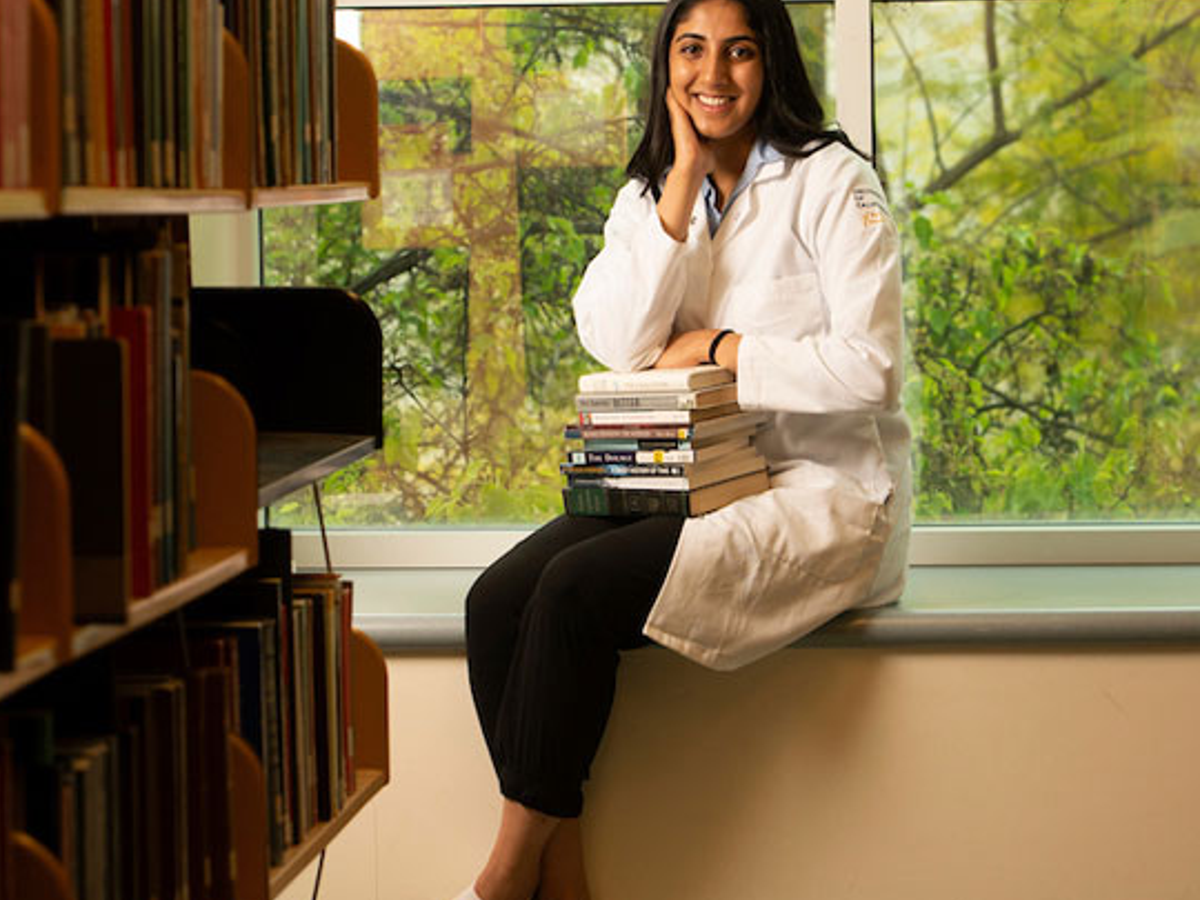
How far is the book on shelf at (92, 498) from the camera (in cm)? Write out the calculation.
Edges: (85, 338), (94, 623)
Real span ≈ 24.9 cm
Span in the image = √((94 - 85)² + (623 - 338)²) = 285 px
Focal length ≈ 3090 px
Distance from the camera = focal length × real span / span in the image = 3090 × 24.9 / 285 = 270.0 cm
